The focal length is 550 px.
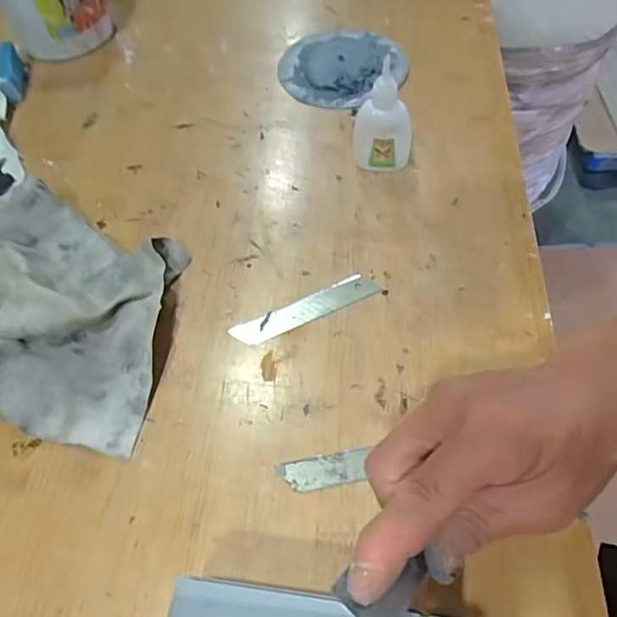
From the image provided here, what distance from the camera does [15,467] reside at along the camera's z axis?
319 millimetres

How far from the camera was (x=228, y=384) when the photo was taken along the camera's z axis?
1.114 ft

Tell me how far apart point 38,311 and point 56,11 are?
32.8 centimetres

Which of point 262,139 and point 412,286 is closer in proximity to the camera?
point 412,286

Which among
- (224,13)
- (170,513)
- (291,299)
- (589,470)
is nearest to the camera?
(589,470)

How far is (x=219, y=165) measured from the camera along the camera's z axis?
446mm

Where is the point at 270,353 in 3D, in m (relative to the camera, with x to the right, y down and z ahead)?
(-0.024, 0.029, 0.349)

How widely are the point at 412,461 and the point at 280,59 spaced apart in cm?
42.8

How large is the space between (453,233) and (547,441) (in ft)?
0.729

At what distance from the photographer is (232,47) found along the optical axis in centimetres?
53.6

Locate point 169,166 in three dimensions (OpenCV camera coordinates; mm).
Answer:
(-114, -117, 450)

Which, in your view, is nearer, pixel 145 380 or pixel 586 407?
pixel 586 407

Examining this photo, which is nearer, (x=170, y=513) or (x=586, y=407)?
(x=586, y=407)

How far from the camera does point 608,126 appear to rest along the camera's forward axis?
140.5cm

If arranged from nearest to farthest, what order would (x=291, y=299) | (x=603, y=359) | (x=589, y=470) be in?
(x=589, y=470)
(x=603, y=359)
(x=291, y=299)

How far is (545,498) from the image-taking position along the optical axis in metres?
0.201

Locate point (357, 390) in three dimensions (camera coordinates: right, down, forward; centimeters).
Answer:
(3.0, 5.0, 33.3)

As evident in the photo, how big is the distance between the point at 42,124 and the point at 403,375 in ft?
1.286

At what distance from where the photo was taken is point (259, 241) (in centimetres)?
40.0

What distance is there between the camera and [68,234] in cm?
40.9

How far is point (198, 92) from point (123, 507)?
0.369 meters

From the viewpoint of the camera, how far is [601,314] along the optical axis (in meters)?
1.128

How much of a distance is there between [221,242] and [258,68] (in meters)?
0.208
